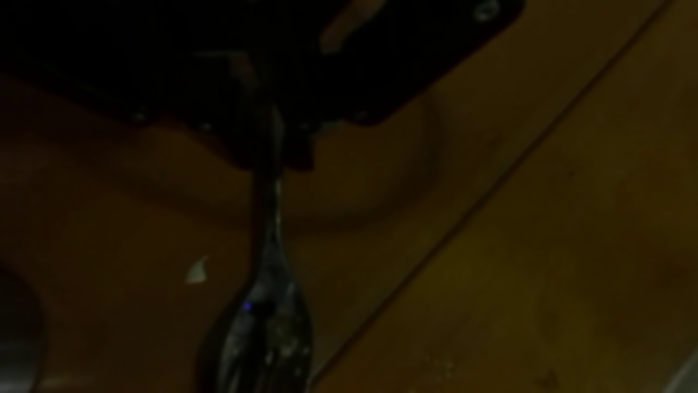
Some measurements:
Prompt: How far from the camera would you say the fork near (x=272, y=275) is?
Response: 14.8cm

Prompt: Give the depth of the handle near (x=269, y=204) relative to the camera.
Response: 16.0cm

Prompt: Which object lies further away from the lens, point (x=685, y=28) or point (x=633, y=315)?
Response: point (x=685, y=28)

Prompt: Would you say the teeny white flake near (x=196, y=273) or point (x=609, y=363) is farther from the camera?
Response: the teeny white flake near (x=196, y=273)

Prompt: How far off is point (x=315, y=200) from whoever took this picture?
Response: 16.7cm

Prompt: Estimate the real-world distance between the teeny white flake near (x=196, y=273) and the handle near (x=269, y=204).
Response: 4.1cm

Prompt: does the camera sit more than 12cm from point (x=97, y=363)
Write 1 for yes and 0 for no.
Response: 1

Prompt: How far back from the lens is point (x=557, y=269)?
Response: 14.5cm

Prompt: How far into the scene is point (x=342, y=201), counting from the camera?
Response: 16.5cm

